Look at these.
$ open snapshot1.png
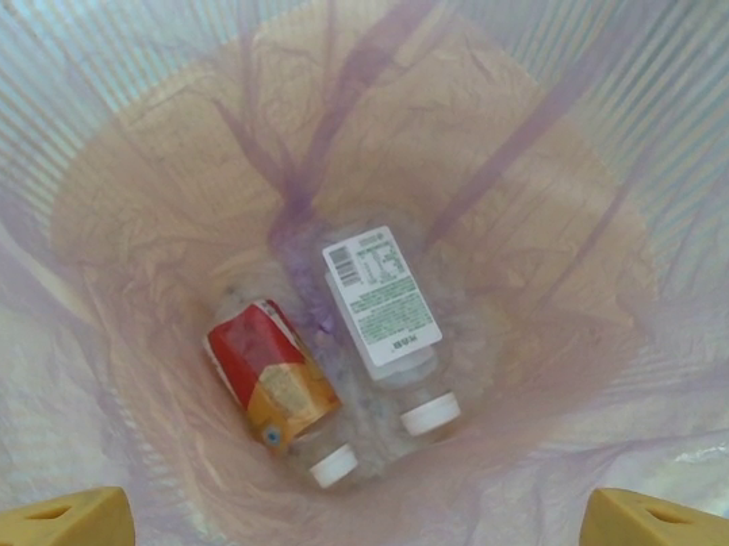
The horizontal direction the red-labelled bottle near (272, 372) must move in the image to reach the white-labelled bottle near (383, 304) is right.
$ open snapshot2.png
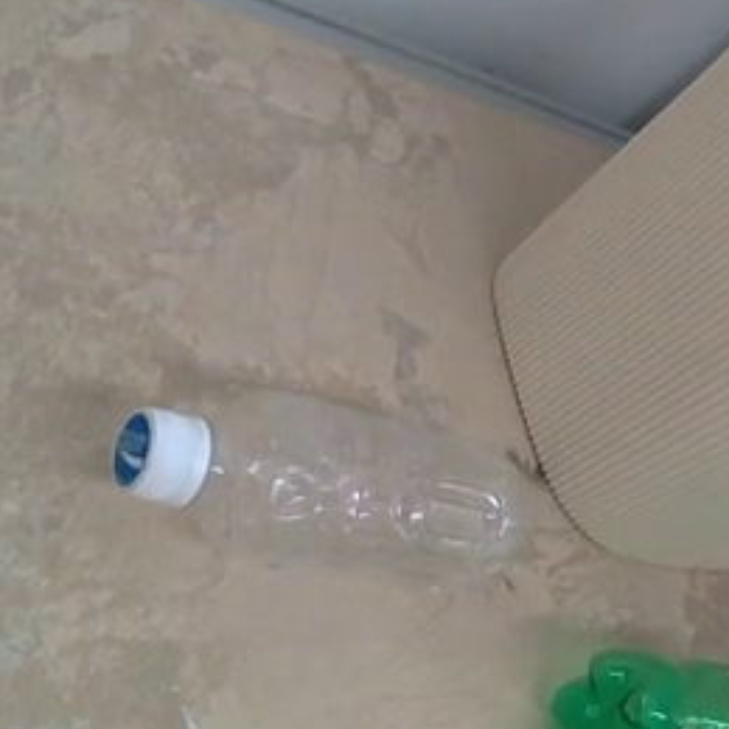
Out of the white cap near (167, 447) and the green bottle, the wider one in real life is the green bottle.
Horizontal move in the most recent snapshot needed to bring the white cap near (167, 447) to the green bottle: right.
